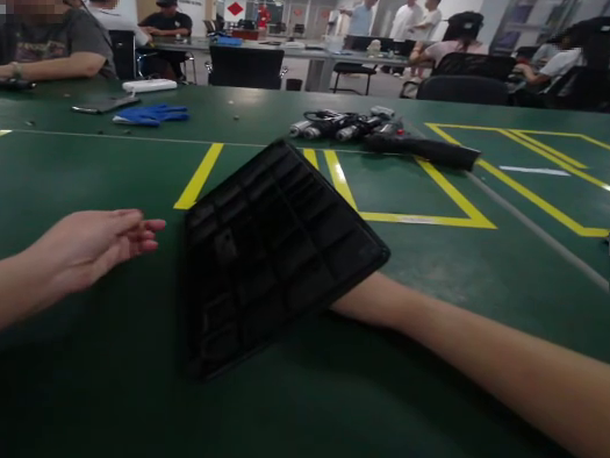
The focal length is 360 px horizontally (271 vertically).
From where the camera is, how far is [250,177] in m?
0.368

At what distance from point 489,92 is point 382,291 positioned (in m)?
1.741

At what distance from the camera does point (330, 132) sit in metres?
0.708

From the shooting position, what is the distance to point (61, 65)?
3.047 feet

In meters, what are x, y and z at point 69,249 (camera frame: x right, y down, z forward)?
(-0.172, 0.020, 0.262)

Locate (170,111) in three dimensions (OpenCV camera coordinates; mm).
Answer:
(-307, -348, 742)

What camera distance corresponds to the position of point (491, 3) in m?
5.567

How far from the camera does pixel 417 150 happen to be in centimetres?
67.2

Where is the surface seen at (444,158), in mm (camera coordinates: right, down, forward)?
(249, -170, 662)

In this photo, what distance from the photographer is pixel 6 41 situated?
100.4 cm

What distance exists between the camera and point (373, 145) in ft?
2.186

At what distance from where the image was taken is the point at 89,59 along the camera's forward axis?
100.6 centimetres

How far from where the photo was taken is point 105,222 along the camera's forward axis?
302mm
